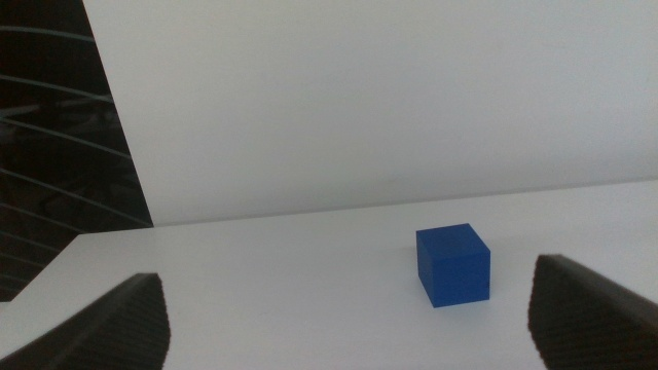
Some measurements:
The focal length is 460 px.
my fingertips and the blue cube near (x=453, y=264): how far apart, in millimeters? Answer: I'd put it at 290 millimeters.
